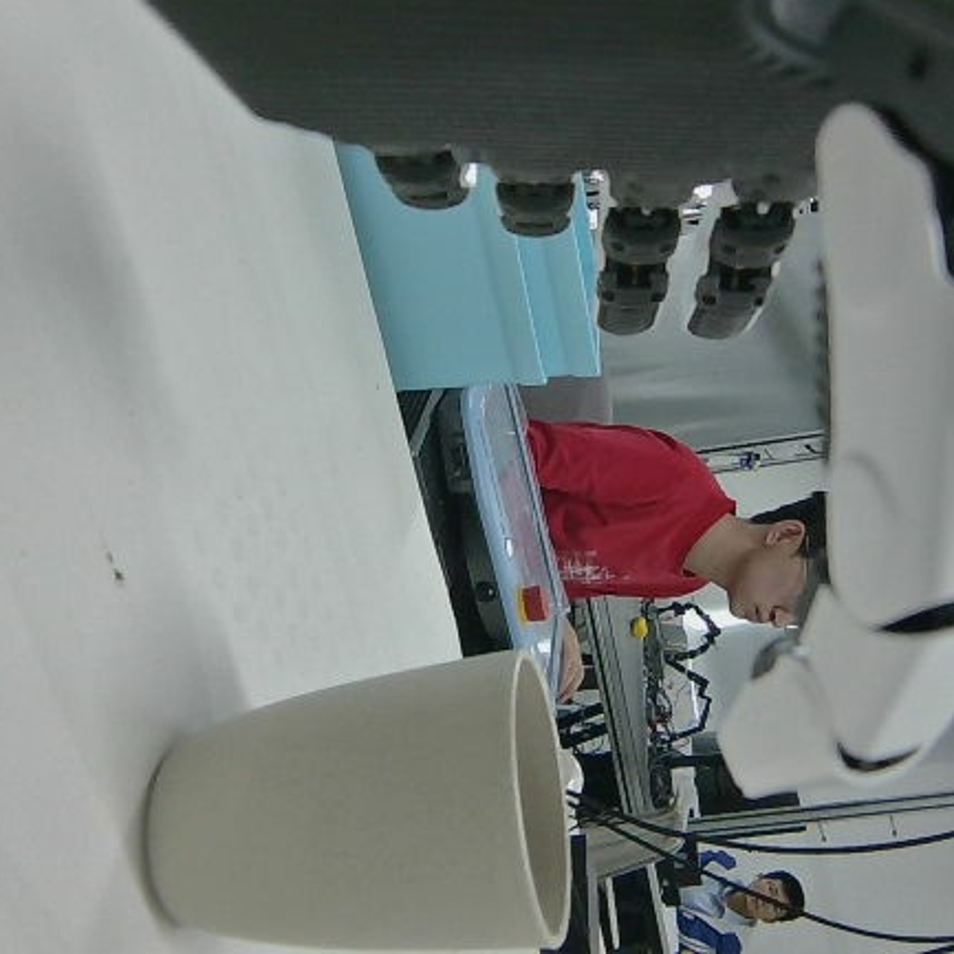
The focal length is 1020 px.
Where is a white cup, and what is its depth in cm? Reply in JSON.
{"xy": [384, 811], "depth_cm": 25.5}
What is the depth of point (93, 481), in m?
0.277
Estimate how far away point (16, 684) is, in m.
0.234
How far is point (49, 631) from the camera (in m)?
0.248
